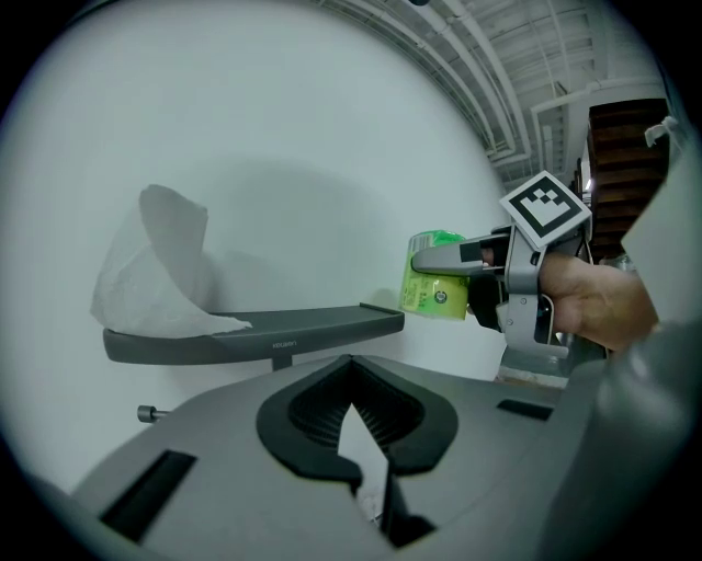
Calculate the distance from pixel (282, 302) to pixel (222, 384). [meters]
0.137

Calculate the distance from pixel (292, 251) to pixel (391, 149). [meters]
0.325

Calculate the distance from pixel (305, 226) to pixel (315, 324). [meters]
0.144

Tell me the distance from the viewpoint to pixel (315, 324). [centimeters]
13.7

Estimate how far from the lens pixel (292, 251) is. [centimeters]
21.0

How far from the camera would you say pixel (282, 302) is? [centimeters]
20.4

